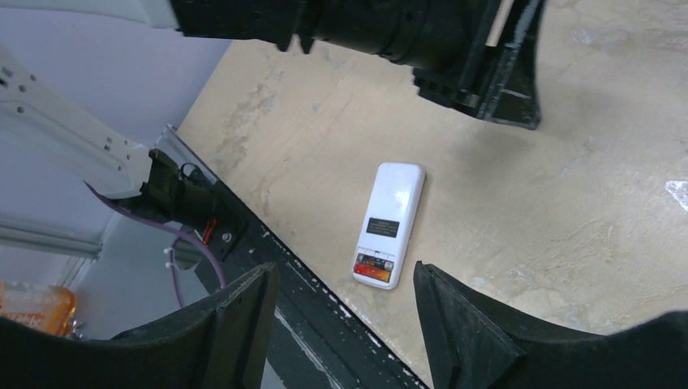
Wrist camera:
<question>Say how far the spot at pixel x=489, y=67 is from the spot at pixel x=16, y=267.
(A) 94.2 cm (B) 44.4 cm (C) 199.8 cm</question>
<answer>(A) 94.2 cm</answer>
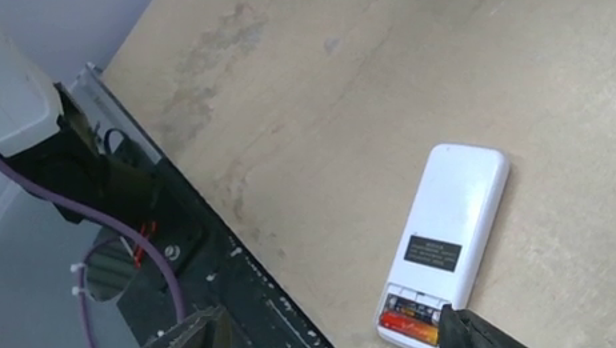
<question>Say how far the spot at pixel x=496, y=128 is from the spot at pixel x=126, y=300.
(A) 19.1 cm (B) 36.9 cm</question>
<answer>(B) 36.9 cm</answer>
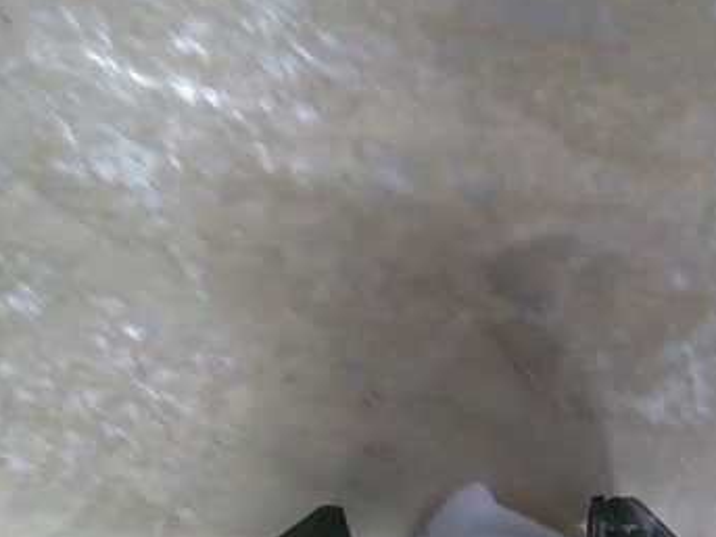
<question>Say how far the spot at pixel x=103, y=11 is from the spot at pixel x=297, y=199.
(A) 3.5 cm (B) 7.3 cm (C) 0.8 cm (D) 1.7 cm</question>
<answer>(A) 3.5 cm</answer>
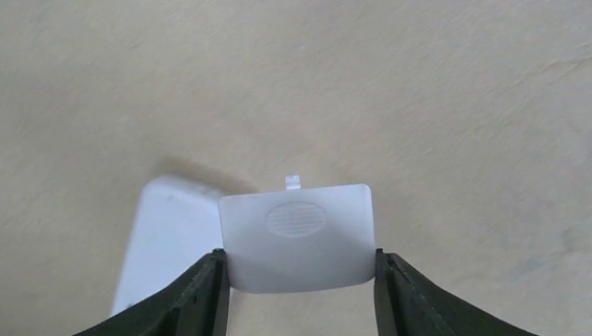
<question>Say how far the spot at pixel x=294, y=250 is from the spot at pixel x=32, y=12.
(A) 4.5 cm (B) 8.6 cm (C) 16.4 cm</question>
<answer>(C) 16.4 cm</answer>
